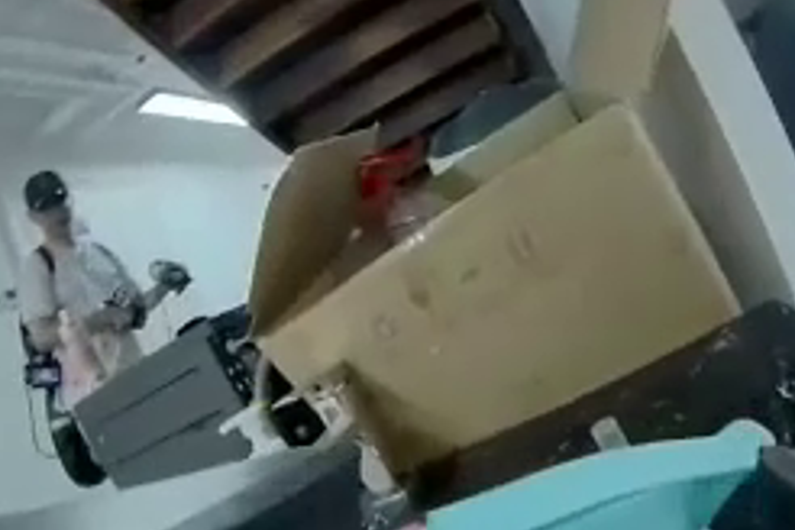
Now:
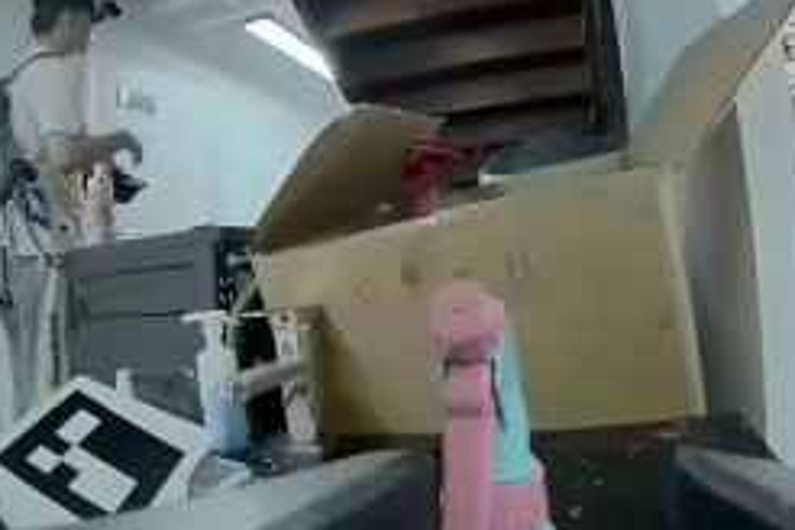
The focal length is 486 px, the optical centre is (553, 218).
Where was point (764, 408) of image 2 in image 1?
[788, 284]
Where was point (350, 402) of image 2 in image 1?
[411, 436]
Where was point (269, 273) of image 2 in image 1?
[282, 349]
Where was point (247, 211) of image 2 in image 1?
[230, 294]
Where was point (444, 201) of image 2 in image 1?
[416, 209]
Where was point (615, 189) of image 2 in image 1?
[586, 139]
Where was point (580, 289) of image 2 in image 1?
[587, 245]
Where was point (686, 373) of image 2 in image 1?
[713, 283]
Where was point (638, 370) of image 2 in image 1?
[668, 297]
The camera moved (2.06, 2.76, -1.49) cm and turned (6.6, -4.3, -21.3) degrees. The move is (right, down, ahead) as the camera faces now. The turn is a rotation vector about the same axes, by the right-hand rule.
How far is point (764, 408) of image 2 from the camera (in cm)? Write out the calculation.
Match in image 1: (788, 284)
Lens distortion: too large to triangulate
Depth ≈ 70.0 cm
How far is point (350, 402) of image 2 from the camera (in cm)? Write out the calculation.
Match in image 1: (411, 436)
Lens distortion: too large to triangulate
Depth ≈ 55.1 cm
